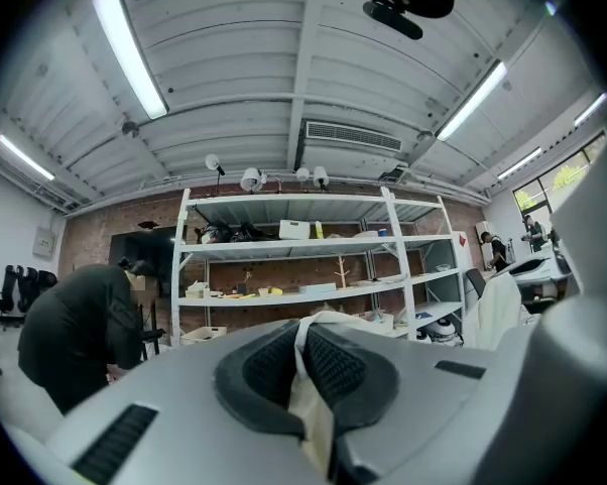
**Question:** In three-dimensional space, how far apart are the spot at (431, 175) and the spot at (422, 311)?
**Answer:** My estimate is 2.14 m.

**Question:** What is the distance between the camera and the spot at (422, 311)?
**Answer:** Approximately 1.43 m.

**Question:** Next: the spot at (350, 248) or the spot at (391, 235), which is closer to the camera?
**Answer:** The spot at (350, 248) is closer.

